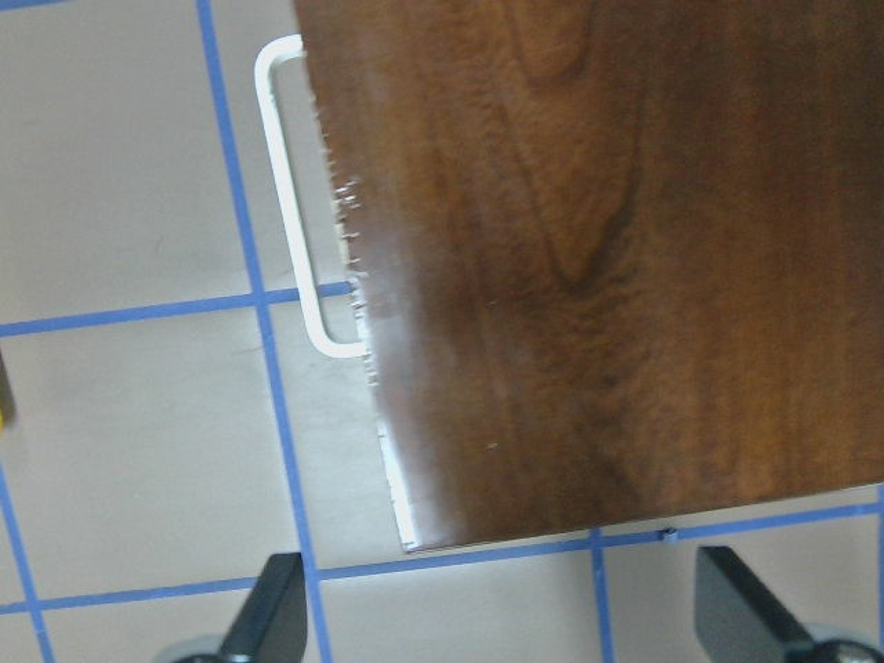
Question: Distance of the white handle seen at (x=283, y=49) from the lens?
Answer: Roughly 47.2 cm.

Question: pointing at the white handle seen at (x=283, y=49): required horizontal and vertical move
Answer: 13.4 cm to the left; 23.1 cm up.

